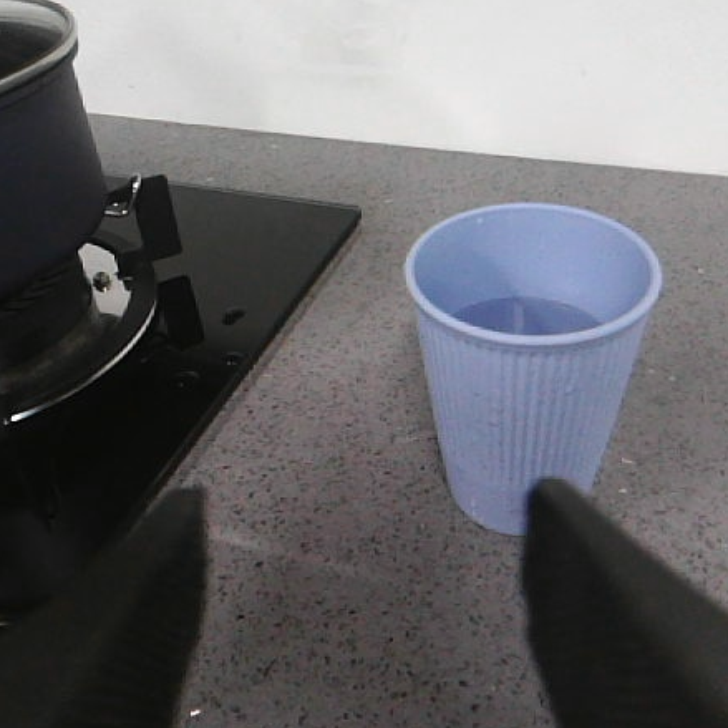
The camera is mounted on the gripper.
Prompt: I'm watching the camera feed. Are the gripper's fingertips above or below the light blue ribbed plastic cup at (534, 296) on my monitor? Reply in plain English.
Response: The gripper's fingertips appear below the light blue ribbed plastic cup at (534, 296) in the picture.

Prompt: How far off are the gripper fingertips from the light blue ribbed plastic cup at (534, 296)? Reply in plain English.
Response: Distance from the fingertips to the light blue ribbed plastic cup at (534, 296): 0.210 meters.

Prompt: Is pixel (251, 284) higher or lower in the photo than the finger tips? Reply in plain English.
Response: In the photo, pixel (251, 284) appears higher than the finger tips.

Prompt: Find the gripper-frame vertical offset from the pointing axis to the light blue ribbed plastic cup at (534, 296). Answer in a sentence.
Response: The up/down offset of the light blue ribbed plastic cup at (534, 296) from the tool axis, in the gripper frame, is 0.030 meters down.

